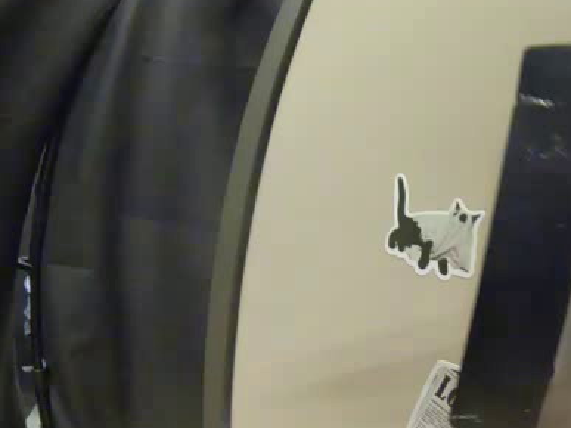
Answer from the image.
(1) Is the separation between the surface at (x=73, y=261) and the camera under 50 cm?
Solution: No
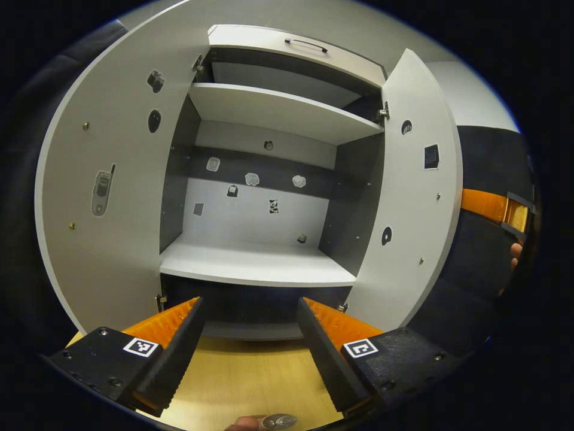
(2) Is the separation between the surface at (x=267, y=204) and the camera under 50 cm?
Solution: No
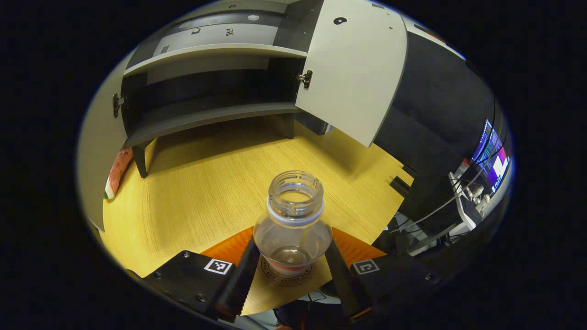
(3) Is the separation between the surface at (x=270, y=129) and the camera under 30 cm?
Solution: No
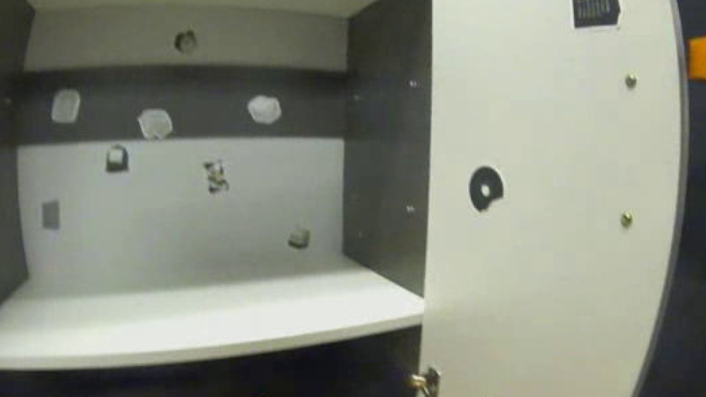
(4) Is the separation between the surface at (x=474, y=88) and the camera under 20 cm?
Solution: No
